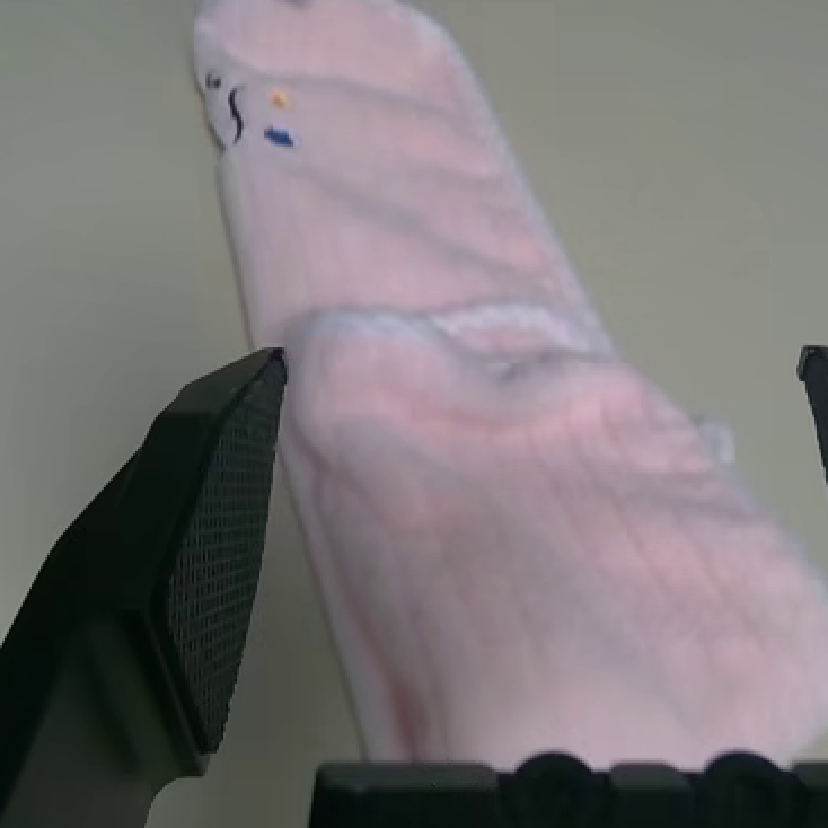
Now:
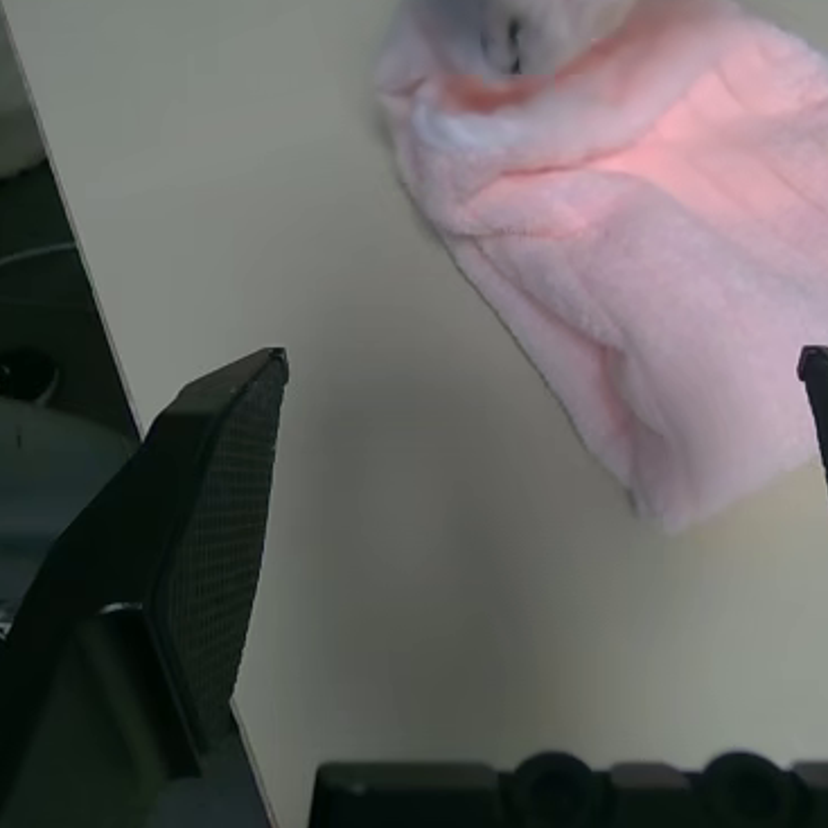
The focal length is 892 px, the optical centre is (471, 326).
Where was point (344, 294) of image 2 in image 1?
hidden
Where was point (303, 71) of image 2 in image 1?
[172, 257]
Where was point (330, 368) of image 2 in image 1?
hidden
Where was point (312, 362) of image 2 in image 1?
hidden
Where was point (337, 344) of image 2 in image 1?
hidden
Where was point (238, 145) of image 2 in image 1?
[78, 327]
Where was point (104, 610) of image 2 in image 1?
on the gripper
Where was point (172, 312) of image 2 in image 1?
out of view
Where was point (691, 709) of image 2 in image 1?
out of view
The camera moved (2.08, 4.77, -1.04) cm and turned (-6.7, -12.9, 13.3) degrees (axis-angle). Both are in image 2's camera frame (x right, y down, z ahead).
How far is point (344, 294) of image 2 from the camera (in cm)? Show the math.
Same point in image 1: hidden, so can't triangulate
Depth ≈ 25.8 cm
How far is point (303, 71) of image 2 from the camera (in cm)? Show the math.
Same point in image 1: (172, 257)
Lens distortion: small
Corrected for the turn = (172, 257) rotated by (6.7, 12.9, -13.3) degrees = (360, 203)
Disparity in y = 203 - 71 = 132 px
Pixels from centre = 203 - 326 = -123 px
Depth = (focal length * move down - pixels from centre * move ahead) / disparity = (892 * 4.77 - (-123) * (-1.04)) / 132 = (4254.84 - 127.92) / 132 = 4126.92 / 132 = 31.3 cm
